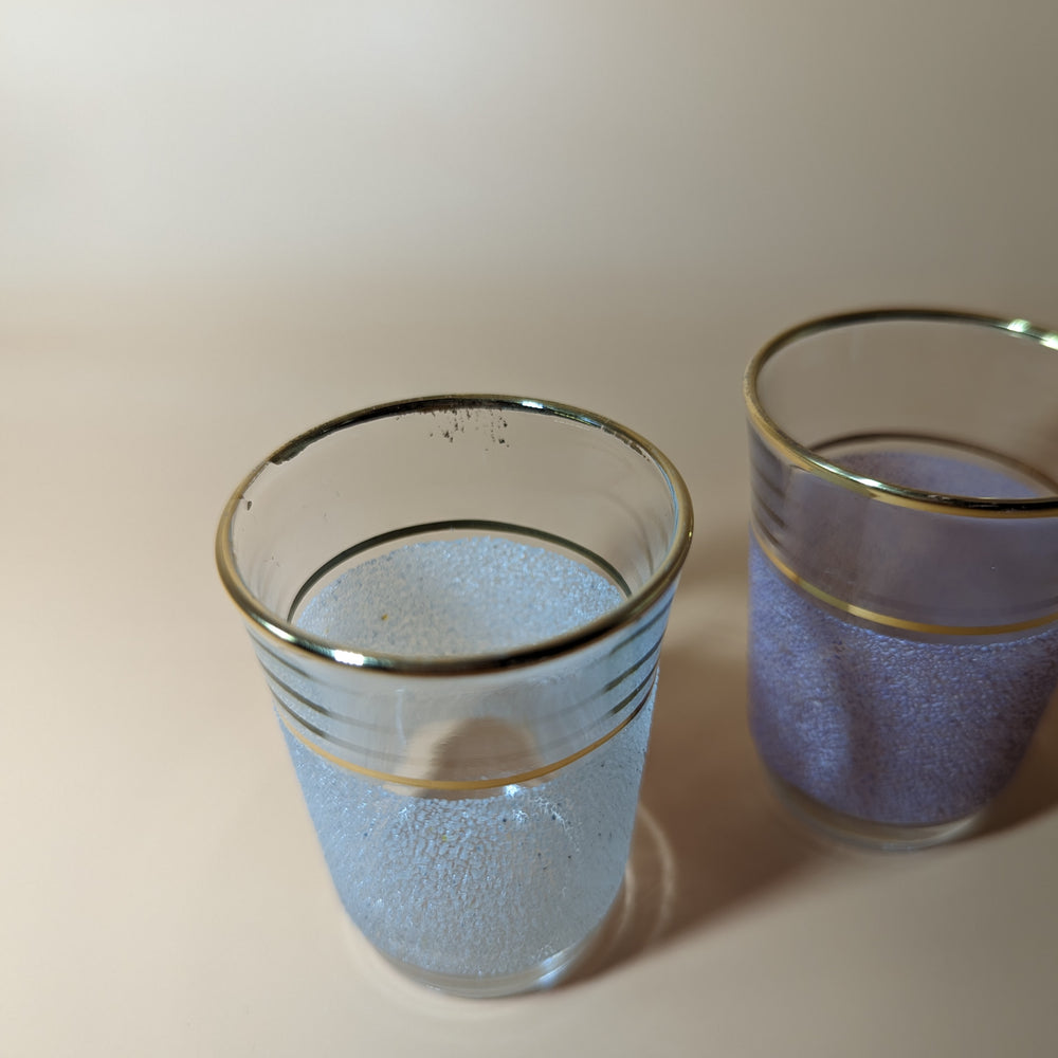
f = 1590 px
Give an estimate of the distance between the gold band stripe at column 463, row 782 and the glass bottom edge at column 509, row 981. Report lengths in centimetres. Straight line: 3.8 centimetres.
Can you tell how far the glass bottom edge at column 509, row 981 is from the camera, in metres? Roughly 0.198 metres.
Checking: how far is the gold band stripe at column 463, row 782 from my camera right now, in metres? Approximately 0.173 metres.
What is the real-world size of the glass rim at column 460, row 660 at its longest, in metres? Maybe 0.050 metres.
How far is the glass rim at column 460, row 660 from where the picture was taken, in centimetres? Somewhere near 15.7 centimetres.
